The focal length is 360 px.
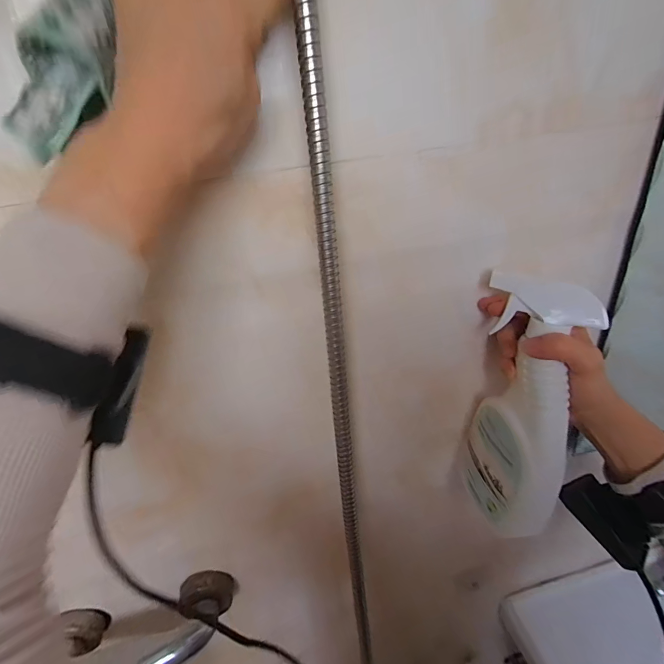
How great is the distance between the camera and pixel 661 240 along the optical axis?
1.035m

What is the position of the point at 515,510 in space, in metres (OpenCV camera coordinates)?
(0.164, 0.159, 0.325)

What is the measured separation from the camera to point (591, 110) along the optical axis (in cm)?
28.0

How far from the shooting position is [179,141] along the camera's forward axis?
168 millimetres

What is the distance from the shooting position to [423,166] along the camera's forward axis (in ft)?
0.888

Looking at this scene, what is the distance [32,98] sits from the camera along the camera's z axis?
0.174m

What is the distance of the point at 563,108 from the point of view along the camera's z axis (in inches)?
10.78

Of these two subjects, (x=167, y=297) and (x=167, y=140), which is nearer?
(x=167, y=140)

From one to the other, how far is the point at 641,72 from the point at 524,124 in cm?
9.4

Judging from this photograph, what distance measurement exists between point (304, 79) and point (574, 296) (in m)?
0.246

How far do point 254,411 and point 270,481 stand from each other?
0.331ft

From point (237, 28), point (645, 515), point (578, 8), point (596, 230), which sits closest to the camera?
point (237, 28)

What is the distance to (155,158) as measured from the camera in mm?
164

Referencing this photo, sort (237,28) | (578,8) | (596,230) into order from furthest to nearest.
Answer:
(596,230), (578,8), (237,28)

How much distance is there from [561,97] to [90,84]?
30.8 centimetres

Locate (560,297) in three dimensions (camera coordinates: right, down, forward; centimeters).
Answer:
(18.1, -2.8, 28.8)

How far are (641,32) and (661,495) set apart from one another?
343 mm

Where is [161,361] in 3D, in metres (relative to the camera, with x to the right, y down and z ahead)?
(-0.136, 0.023, 0.291)

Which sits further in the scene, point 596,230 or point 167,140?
point 596,230

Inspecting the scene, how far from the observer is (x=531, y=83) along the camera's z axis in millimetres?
262

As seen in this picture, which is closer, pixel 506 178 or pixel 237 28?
pixel 237 28

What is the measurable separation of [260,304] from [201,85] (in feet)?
0.510

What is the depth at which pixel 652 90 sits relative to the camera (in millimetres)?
276
